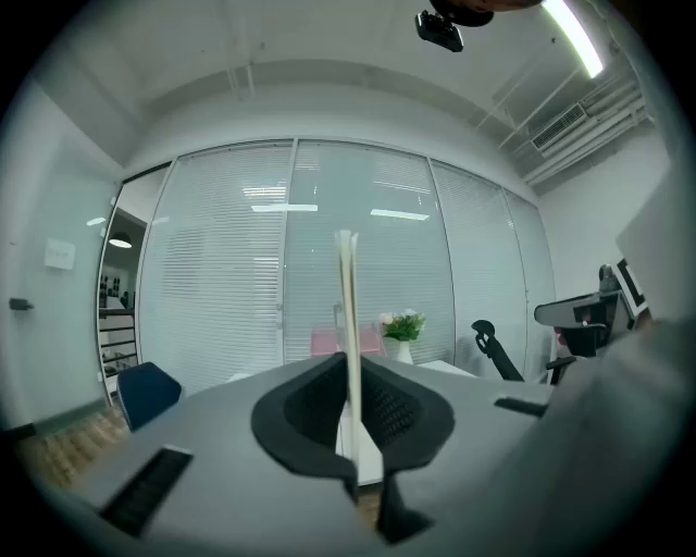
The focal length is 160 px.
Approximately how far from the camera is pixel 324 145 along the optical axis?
1.044 meters

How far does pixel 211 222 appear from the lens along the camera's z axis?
0.833 metres

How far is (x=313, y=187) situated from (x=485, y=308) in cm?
155.5

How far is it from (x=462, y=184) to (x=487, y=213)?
38.0cm

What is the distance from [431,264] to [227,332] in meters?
1.292

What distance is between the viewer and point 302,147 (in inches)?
39.81

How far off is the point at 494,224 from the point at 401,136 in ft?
4.021

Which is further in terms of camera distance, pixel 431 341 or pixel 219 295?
pixel 431 341

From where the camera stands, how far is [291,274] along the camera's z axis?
0.858m

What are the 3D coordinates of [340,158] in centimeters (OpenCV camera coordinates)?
(-5.4, -86.1, 104.2)

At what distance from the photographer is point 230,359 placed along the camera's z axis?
73.3cm

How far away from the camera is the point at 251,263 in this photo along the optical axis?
0.840 metres

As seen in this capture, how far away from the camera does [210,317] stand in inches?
29.57

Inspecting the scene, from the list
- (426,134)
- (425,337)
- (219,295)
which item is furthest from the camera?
(426,134)

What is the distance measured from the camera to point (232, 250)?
0.832 meters

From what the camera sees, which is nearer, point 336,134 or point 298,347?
point 298,347

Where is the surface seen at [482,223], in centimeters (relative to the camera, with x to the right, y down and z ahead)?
(121.8, -48.3, 121.3)
